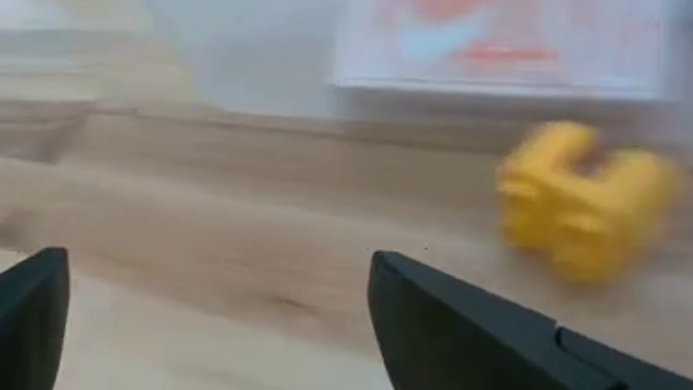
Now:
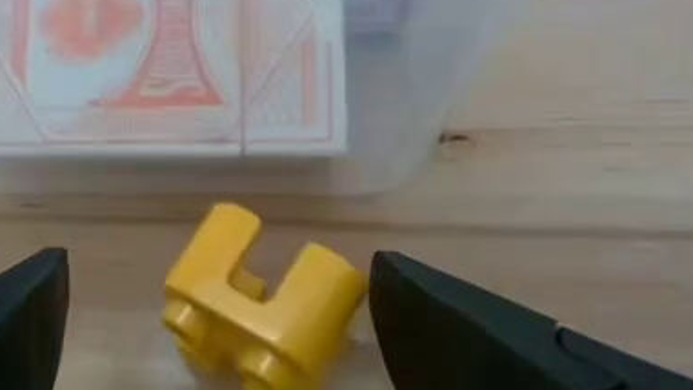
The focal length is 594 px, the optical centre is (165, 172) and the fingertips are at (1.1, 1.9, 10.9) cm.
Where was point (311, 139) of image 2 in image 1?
[637, 88]
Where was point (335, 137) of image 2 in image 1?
[657, 88]
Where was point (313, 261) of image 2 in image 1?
[641, 161]
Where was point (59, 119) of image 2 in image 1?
[418, 64]
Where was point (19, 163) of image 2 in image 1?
[379, 95]
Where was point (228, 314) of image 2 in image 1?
[568, 189]
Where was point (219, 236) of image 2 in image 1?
[557, 141]
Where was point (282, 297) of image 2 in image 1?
[615, 182]
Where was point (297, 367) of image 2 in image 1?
[621, 233]
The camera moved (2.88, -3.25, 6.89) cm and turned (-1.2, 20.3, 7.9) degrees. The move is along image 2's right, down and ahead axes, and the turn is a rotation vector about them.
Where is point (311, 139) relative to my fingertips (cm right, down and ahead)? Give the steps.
In image 1: (637, 88)
Lens distortion: small
Corrected for the turn = (637, 88) rotated by (1.2, -20.3, -7.9) degrees = (348, 51)
Parallax in y = 51 - 139 = -88 px
Pixels from centre = 51 - 172 = -121 px
Depth = (focal length * move down - pixels from centre * move ahead) / parallax = (594 * (-3.25) - (-121) * 6.89) / (-88) = (-1930.5 - (-833.69)) / (-88) = -1096.81 / (-88) = 12.5 cm
Right of the camera = (x - centre x) * depth / focal length = (311 - 165) * 12.5 / 594 = 3.1 cm
Down from the camera = (y - centre y) * depth / focal length = (139 - 172) * 12.5 / 594 = -0.7 cm
From the fingertips = (right, down, depth) - fingertips = (3.1, -0.7, 12.5) - (1.1, 1.9, 10.9) = (2.0, -2.6, 1.6) cm
Between the fingers? no
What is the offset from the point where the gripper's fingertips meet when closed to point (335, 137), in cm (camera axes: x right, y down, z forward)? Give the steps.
In image 1: (657, 88)
Lens distortion: small
Corrected for the turn = (657, 88) rotated by (1.2, -20.3, -7.9) degrees = (362, 50)
Parallax in y = 50 - 137 = -87 px
Pixels from centre = 50 - 172 = -122 px
Depth = (focal length * move down - pixels from centre * move ahead) / parallax = (594 * (-3.25) - (-122) * 6.89) / (-87) = (-1930.5 - (-840.58)) / (-87) = -1089.92 / (-87) = 12.5 cm
Right of the camera = (x - centre x) * depth / focal length = (335 - 165) * 12.5 / 594 = 3.6 cm
Down from the camera = (y - centre y) * depth / focal length = (137 - 172) * 12.5 / 594 = -0.7 cm
From the fingertips = (right, down, depth) - fingertips = (3.6, -0.7, 12.5) - (1.1, 1.9, 10.9) = (2.5, -2.6, 1.6) cm
Between the fingers? no
